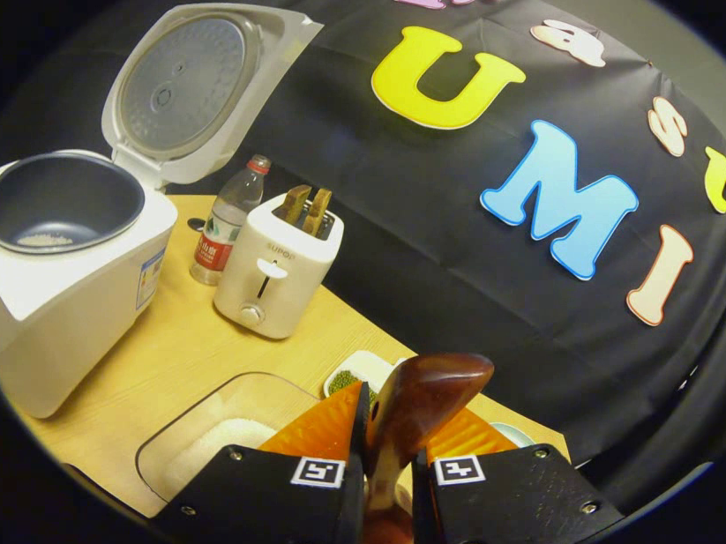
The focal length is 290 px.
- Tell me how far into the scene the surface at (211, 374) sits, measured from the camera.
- About 26.1 centimetres.
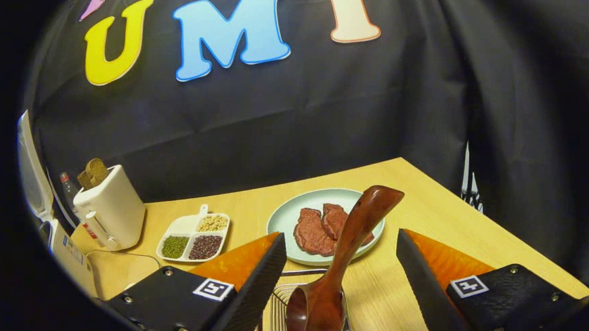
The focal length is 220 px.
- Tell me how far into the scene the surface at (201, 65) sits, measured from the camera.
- About 50.8 centimetres.
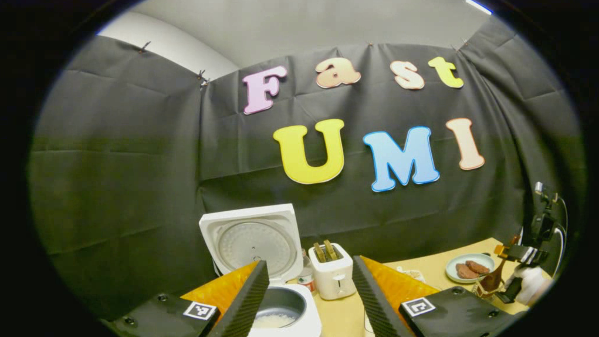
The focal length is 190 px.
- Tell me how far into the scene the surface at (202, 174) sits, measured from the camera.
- About 106.8 centimetres.
